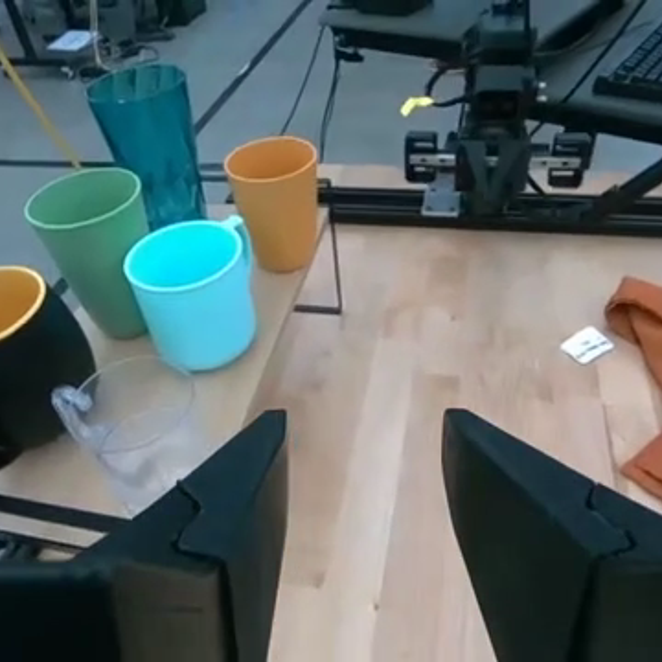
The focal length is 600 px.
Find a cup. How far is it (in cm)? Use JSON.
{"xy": [98, 194], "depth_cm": 45.9}
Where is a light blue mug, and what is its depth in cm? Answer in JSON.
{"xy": [188, 263], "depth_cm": 45.8}
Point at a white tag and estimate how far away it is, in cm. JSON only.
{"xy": [589, 342], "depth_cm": 64.7}
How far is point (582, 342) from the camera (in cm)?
64.8
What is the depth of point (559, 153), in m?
0.593
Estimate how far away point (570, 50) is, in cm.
108.6
